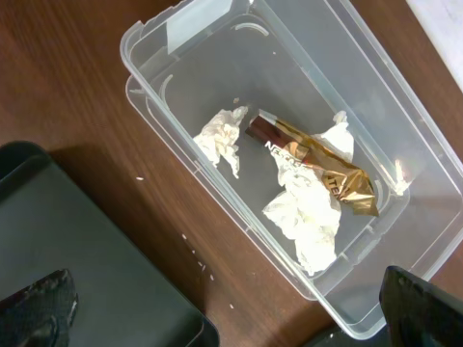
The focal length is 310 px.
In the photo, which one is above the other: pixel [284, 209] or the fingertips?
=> Pixel [284, 209]
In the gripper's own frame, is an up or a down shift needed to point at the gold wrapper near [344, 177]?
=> Down
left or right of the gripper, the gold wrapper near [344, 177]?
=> Right
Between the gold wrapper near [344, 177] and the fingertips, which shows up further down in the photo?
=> The fingertips
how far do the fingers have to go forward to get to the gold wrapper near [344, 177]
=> 223mm
